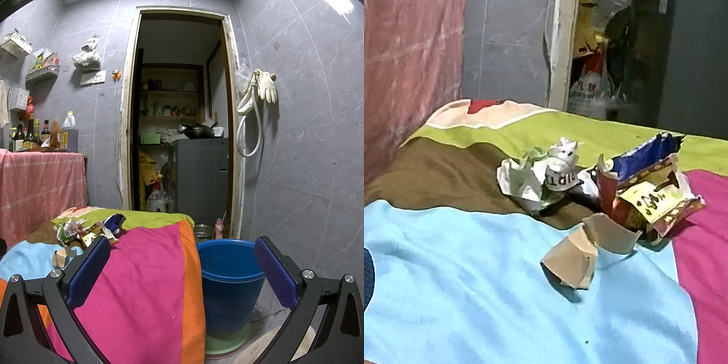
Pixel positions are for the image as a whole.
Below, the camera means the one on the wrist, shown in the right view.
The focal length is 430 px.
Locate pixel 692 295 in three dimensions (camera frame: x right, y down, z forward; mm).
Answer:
(96, 77, 260)

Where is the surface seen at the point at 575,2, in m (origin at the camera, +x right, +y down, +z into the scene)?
(0.069, -0.409, 0.908)

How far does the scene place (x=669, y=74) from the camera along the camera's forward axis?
1.29 meters

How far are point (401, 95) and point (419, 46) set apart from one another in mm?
81

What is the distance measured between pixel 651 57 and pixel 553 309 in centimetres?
131.8

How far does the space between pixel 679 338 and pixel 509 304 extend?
0.10 metres

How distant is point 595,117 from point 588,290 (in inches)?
64.70

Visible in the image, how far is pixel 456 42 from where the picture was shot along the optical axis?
0.76 meters

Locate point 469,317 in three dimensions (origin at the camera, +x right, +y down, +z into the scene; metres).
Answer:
(-0.044, 0.081, 0.238)

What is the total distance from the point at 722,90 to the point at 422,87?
1079mm

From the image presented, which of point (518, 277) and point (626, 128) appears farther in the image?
point (626, 128)

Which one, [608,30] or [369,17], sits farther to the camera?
[608,30]

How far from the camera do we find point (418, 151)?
41.6cm

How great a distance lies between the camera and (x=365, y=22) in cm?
36.9

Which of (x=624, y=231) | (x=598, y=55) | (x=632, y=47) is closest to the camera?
(x=624, y=231)

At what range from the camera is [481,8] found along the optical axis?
0.88 meters

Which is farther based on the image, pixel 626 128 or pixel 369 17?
pixel 626 128

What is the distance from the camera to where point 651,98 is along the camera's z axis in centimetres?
142.4

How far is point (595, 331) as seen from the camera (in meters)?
0.24

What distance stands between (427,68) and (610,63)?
1.40m

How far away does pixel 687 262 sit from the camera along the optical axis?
0.30 m

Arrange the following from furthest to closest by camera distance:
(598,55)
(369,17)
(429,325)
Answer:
1. (598,55)
2. (369,17)
3. (429,325)

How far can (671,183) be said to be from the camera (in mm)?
336
